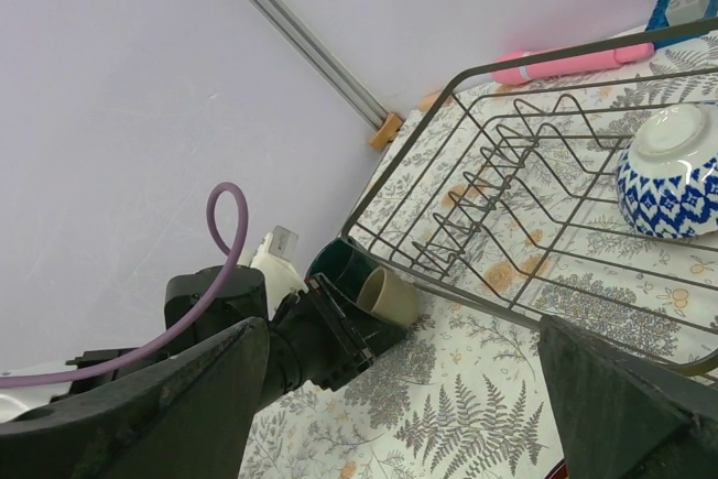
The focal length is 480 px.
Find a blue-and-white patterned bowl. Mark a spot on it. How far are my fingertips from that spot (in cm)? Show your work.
Where the fingertips would meet: at (401, 328), depth ≈ 14.9 cm
Blue-and-white patterned bowl: at (703, 164), depth ≈ 32.4 cm
Forward = object depth - fingertip depth = 32.4 - 14.9 = 17.5 cm
Right of the fingertips ≈ 20.6 cm
Down from the fingertips ≈ -9.0 cm
Total distance = sqrt(forward^2 + right^2 + down^2) = sqrt(17.5^2 + 20.6^2 + (-9.0)^2) = 28.5 cm
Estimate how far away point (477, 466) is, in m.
0.39
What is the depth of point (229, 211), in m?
0.80
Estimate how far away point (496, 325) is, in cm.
46.0
